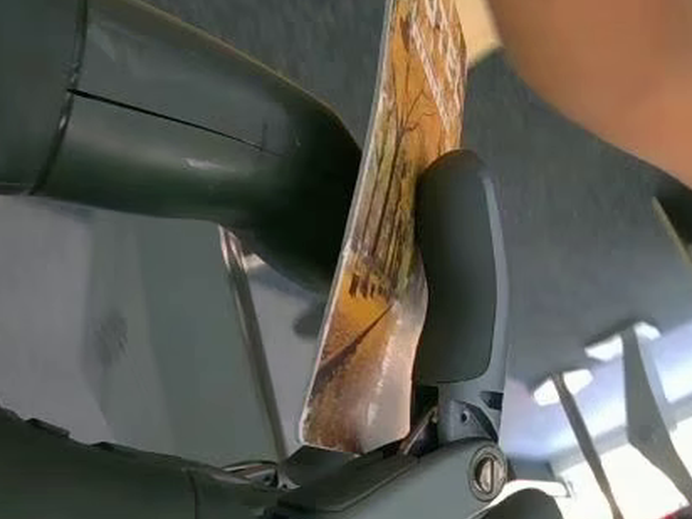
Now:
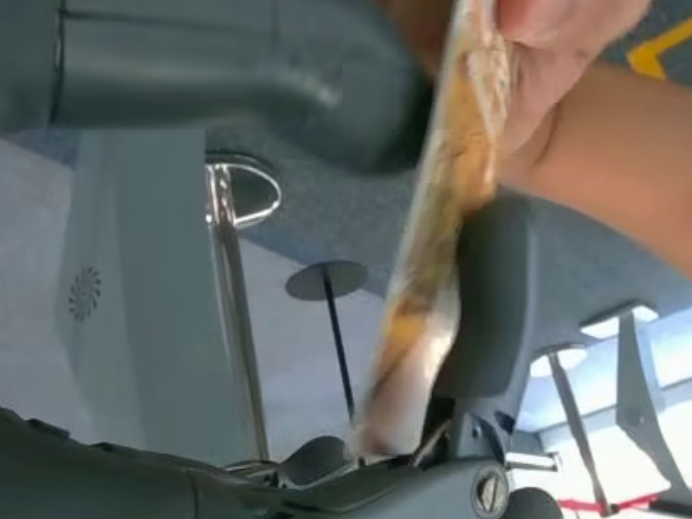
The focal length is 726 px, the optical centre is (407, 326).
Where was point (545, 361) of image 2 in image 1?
[551, 386]
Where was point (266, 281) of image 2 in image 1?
[277, 324]
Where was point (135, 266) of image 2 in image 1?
[159, 306]
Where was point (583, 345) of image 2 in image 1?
[589, 367]
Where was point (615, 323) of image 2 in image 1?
[619, 342]
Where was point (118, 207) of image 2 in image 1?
[139, 251]
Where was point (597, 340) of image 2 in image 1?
[602, 362]
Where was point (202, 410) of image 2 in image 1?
[234, 444]
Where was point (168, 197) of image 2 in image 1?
[186, 239]
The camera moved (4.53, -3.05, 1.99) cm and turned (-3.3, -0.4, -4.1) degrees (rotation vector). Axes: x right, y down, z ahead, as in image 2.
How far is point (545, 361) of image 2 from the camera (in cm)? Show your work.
In image 1: (551, 386)
Lens distortion: small
Corrected for the turn = (551, 386) rotated by (3.3, 0.4, 4.1) degrees = (553, 354)
Shift in x = 553 - 545 = 8 px, too small to triangulate
Estimated depth ≈ 363.0 cm
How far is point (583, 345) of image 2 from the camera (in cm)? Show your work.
In image 1: (589, 367)
Lens distortion: small
Corrected for the turn = (589, 367) rotated by (3.3, 0.4, 4.1) degrees = (592, 338)
Shift in x = 592 - 583 = 9 px, too small to triangulate
Estimated depth ≈ 361.7 cm
